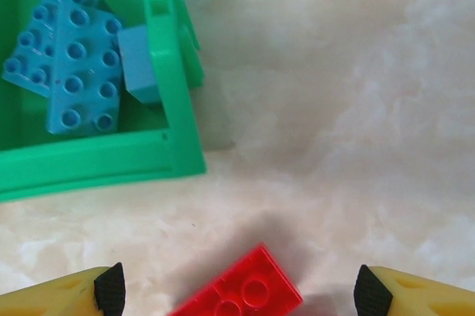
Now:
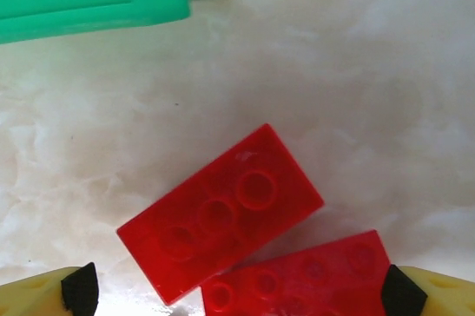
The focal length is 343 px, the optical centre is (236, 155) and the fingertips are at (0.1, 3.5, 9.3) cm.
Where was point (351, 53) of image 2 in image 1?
[315, 187]
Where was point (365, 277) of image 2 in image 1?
out of view
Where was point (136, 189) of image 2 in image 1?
[163, 289]
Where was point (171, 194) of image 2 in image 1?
[195, 298]
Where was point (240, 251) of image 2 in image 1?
out of view
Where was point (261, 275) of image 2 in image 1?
out of view
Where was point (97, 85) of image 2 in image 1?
[134, 212]
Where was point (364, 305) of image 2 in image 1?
out of view
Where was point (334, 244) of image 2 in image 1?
out of view
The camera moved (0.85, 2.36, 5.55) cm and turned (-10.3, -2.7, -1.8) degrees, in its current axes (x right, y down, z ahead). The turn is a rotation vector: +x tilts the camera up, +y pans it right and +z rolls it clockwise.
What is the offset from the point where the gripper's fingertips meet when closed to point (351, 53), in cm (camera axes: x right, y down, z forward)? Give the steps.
Same point in image 1: (315, 187)
Lens distortion: small
With the camera's turn undone = (315, 187) rotated by (10.3, 2.7, 1.8) degrees = (332, 128)
Parallax in y = 128 − 53 = 75 px
Pixels from centre = 128 − 155 = -27 px
Depth = (focal length × move down − pixels from centre × move ahead) / parallax = (343 × 2.36 − (-27) × 5.55) / 75 = (809.48 − (-149.85)) / 75 = 959.33 / 75 = 12.8 cm
Right of the camera = (x − centre x) × depth / focal length = (351 − 236) × 12.8 / 343 = 4.3 cm
Down from the camera = (y − centre y) × depth / focal length = (53 − 155) × 12.8 / 343 = -3.8 cm
Offset = (right, down, depth) − fingertips = (4.3, -3.8, 12.8) − (0.1, 3.5, 9.3) = (4.2, -7.3, 3.5) cm
Would the fingertips close on that exact spot? no
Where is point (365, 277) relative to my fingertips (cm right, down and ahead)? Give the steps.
Same point in image 1: out of view, so can't triangulate
Estimated depth ≈ 10.9 cm
Right of the camera = (x − centre x) × depth / focal length = (365 − 236) × 10.9 / 343 = 4.1 cm
Down from the camera = (y − centre y) × depth / focal length = (277 − 155) × 10.9 / 343 = 3.9 cm
Offset = (right, down, depth) − fingertips = (4.1, 3.9, 10.9) − (0.1, 3.5, 9.3) = (4.0, 0.4, 1.6) cm
Would the fingertips close on that exact spot? maybe
